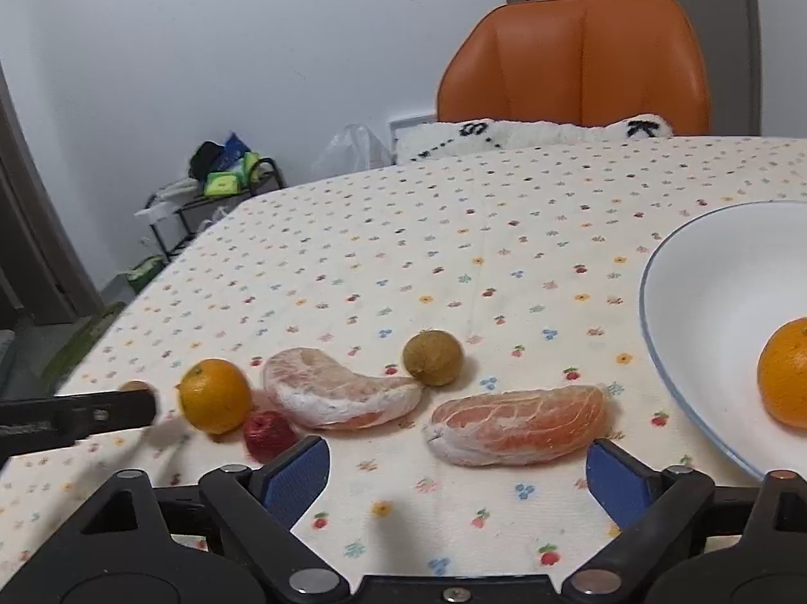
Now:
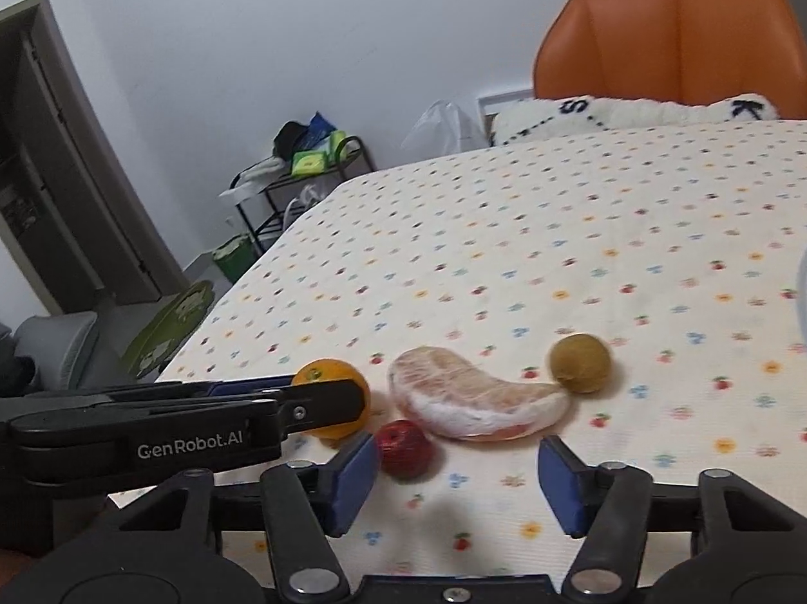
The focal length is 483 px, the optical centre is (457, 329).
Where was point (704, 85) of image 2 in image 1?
[603, 107]
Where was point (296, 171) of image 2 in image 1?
[209, 192]
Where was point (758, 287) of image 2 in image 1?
[618, 287]
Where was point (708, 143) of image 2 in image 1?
[591, 159]
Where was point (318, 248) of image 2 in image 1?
[215, 262]
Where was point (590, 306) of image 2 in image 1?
[453, 309]
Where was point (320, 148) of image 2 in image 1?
[234, 169]
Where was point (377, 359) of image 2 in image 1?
[257, 361]
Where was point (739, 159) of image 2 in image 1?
[619, 173]
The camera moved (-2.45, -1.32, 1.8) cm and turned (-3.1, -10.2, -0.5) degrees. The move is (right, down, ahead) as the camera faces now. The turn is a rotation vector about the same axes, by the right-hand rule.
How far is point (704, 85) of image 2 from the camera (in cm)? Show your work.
In image 1: (603, 107)
Lens distortion: too large to triangulate
Estimated depth ~ 60.4 cm
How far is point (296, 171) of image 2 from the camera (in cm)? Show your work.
In image 1: (209, 192)
Lens distortion: too large to triangulate
Estimated depth ~ 171.7 cm
